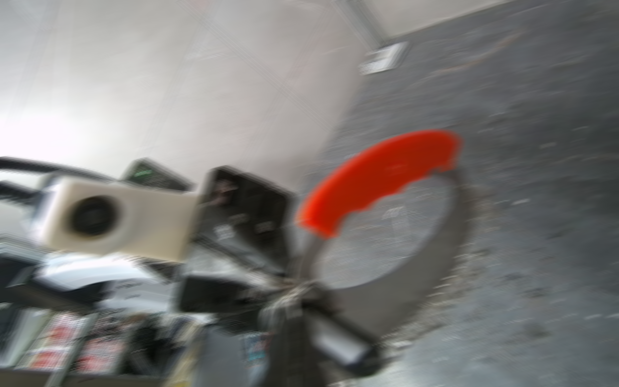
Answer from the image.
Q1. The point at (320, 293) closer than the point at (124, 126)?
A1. Yes

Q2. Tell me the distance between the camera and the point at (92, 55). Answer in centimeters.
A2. 51.3

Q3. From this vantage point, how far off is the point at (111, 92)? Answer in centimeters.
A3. 54.6

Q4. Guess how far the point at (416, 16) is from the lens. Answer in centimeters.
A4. 53.3

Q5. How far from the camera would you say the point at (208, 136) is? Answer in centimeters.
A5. 64.7

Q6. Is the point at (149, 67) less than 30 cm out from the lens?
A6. No

